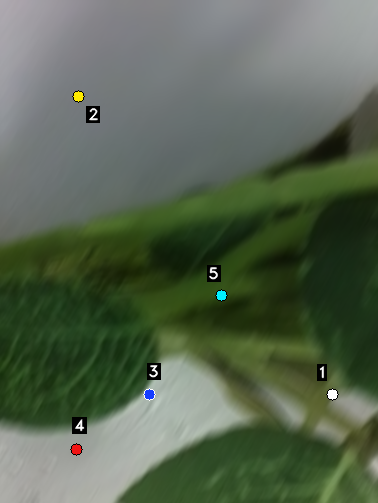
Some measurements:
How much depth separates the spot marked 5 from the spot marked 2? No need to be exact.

by 3 centimeters

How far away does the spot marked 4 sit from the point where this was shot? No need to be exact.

Looks like 9 centimeters.

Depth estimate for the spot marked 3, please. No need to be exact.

It's roughly 9 centimeters from the lens.

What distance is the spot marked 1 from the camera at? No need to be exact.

8 centimeters, roughly.

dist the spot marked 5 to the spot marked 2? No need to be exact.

Estimated: 6 centimeters.

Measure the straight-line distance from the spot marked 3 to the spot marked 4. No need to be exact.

Roughly 2 centimeters.

